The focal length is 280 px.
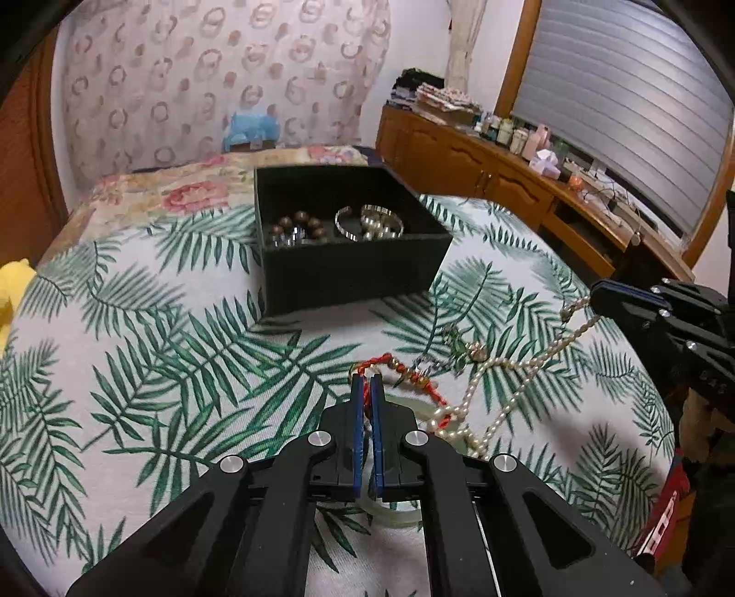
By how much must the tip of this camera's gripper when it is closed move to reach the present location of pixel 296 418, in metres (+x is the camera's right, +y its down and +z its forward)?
(-0.038, 0.022, 0.012)

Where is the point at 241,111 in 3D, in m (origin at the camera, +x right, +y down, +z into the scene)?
(-0.836, -1.343, 1.393)

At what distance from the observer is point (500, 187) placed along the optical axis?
1.19 m

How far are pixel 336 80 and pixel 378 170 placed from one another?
75.61 inches

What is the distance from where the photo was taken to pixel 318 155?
119.1cm

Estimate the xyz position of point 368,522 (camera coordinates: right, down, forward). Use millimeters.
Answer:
(0, 104, 112)

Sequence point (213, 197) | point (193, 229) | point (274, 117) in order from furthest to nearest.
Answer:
point (274, 117) > point (213, 197) > point (193, 229)

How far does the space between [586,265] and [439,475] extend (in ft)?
4.13

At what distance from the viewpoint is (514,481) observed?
0.06m

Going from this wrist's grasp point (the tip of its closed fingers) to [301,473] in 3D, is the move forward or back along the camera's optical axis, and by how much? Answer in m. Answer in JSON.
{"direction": "back", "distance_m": 0.067}

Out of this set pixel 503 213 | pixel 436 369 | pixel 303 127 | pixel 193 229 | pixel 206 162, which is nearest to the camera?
pixel 436 369

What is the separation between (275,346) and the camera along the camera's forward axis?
0.17m

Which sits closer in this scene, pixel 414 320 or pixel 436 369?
pixel 436 369

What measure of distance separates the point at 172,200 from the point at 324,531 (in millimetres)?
1086

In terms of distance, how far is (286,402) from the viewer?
0.15m

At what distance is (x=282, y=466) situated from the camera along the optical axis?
6.5 centimetres

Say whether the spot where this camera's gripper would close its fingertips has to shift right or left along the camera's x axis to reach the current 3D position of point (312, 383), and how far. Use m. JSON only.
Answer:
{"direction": "left", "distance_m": 0.032}

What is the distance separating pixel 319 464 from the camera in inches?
2.83

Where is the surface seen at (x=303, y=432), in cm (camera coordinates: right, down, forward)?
(-3.4, 6.3, 13.8)

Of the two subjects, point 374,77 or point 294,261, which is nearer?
point 294,261

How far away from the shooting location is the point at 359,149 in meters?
1.30

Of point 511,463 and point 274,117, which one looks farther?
point 274,117

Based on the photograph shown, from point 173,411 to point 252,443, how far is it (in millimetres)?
51

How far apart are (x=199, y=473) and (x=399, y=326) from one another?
159mm

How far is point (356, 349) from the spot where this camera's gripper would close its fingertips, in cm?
5.1

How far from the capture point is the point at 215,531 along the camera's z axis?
4.1 centimetres

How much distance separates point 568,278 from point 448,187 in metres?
1.40
